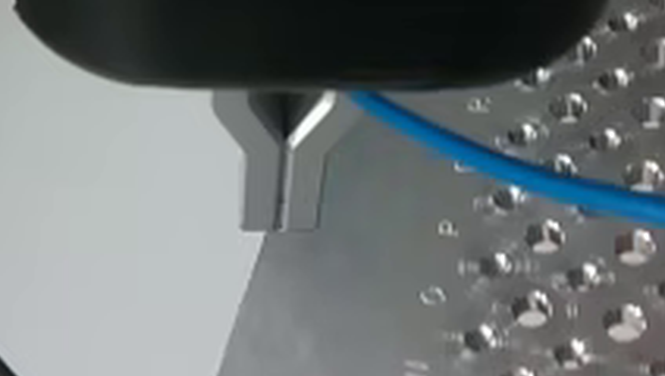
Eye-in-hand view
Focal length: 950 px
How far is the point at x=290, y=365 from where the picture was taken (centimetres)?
approximately 24.0 cm

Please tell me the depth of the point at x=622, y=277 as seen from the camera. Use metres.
approximately 0.234 m

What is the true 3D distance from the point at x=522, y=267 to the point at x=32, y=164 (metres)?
approximately 1.150 m

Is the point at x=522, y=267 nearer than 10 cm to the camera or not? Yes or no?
no

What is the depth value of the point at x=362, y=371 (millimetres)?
approximately 235 mm

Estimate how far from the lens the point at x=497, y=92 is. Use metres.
approximately 0.271 m

